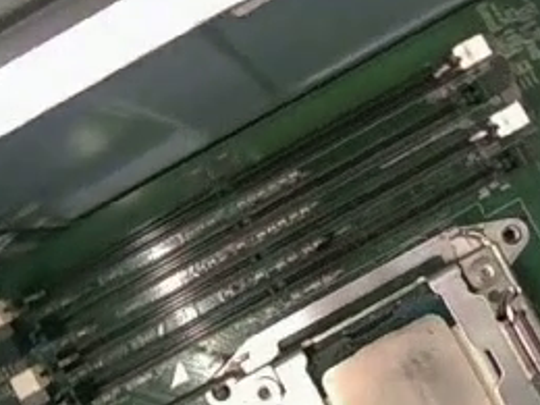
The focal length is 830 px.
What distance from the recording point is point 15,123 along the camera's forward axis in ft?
0.296

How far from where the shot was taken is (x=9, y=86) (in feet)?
0.295

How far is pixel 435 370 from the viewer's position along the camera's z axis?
0.735 feet

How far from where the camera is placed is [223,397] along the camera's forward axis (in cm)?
23.8

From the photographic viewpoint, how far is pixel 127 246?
24.1 centimetres

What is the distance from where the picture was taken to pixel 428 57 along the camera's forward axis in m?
0.229

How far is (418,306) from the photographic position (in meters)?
0.228

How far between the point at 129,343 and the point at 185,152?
5.7 centimetres

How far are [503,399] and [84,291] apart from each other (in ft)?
0.399

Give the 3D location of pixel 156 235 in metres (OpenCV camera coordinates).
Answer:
(-0.032, 0.009, 0.240)

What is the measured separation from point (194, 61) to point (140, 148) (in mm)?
74

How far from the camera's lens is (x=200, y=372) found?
0.788 ft

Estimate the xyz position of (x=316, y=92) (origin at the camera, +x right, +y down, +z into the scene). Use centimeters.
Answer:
(1.3, -3.0, 22.7)

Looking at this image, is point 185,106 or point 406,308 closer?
point 185,106

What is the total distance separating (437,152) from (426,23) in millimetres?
36

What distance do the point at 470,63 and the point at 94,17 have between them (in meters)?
0.143

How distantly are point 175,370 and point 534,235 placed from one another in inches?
4.31

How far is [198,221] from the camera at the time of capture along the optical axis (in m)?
0.238

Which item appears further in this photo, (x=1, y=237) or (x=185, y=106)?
(x=1, y=237)

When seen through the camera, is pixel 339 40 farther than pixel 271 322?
No

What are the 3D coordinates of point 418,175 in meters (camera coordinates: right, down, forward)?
(0.042, -0.008, 0.230)
